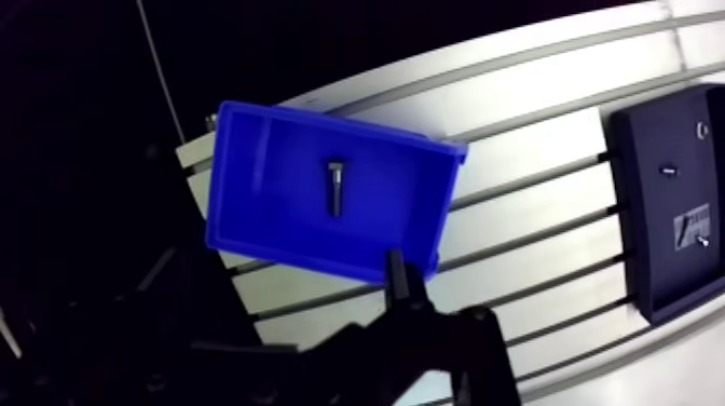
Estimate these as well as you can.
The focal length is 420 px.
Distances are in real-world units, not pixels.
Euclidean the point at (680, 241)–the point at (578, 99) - 179 millimeters
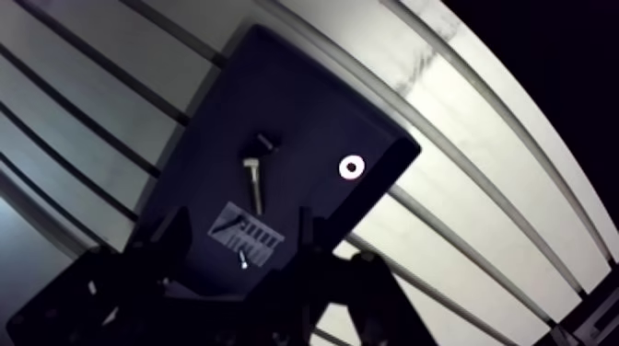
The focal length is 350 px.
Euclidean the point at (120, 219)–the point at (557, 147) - 371 millimeters
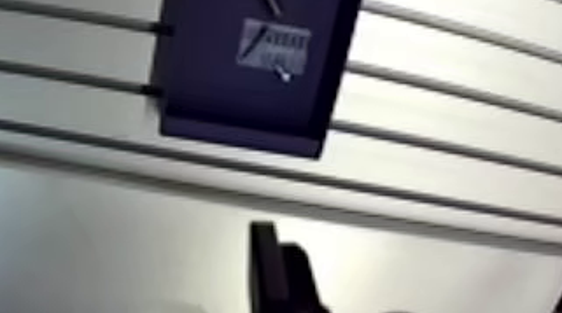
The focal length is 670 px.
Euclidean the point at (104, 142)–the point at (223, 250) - 136 millimeters
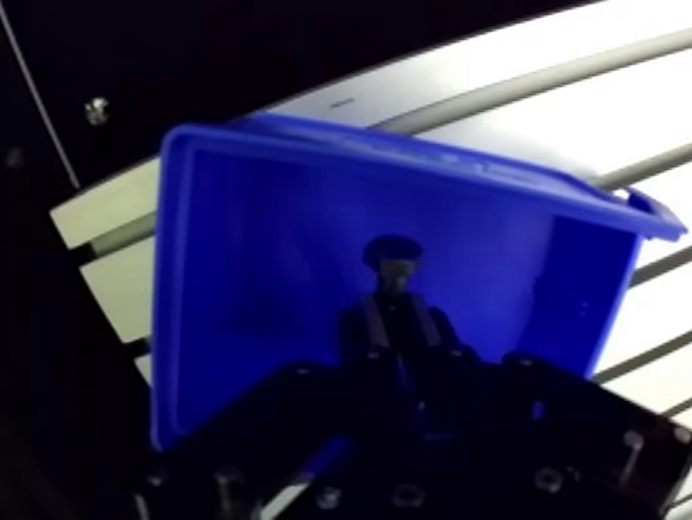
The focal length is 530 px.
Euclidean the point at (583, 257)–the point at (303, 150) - 136 millimeters
